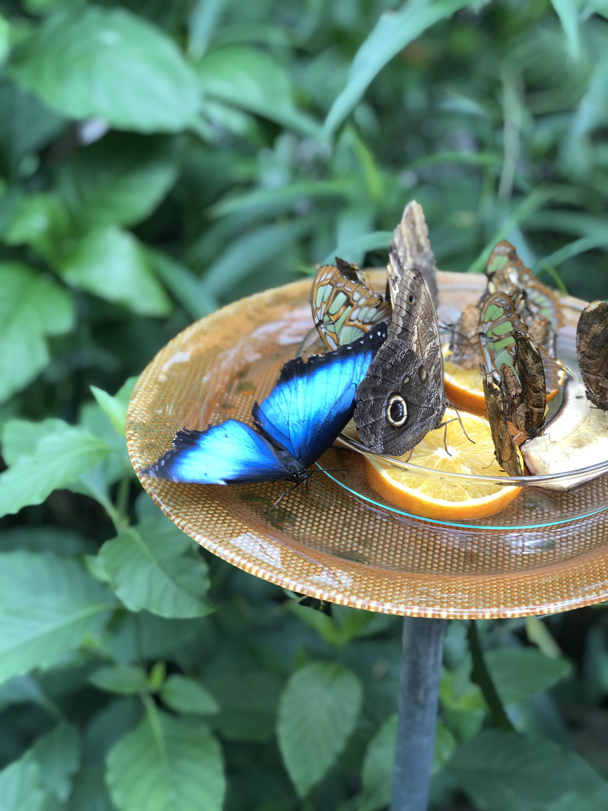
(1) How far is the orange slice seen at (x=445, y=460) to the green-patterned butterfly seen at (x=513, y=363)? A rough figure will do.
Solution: 5 cm
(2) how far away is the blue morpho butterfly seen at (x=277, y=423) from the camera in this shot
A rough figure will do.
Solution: 53 cm
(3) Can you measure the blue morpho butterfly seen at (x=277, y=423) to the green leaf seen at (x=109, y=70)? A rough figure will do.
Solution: 47 cm
